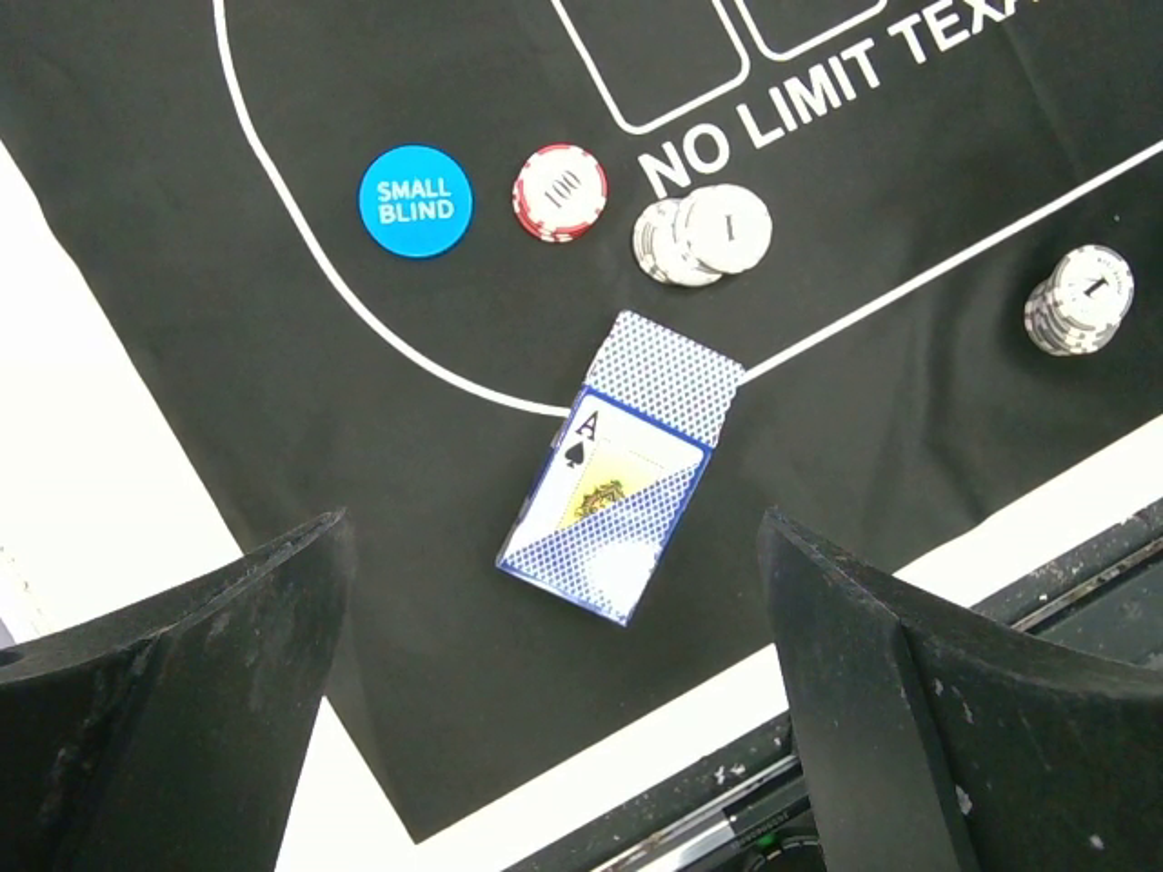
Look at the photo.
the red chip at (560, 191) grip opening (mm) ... 41
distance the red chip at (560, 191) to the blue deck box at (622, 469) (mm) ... 129
